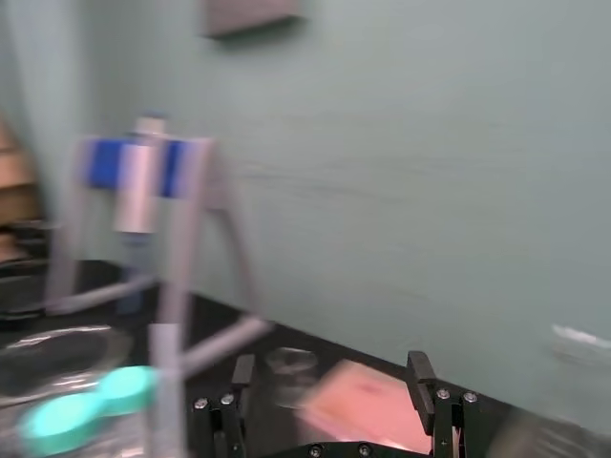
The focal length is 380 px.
Measured from the camera, the point at 136,45 is 1017 millimeters away.
The range from the camera to the point at 88,78 is 1194 millimeters.
The point at 98,83 sits 1165 millimeters from the camera.
As the crow flies, the point at 88,78 to the point at 483,57 is 1183 millimeters.
The point at 91,57 appears at a camera distance of 1156 millimeters.
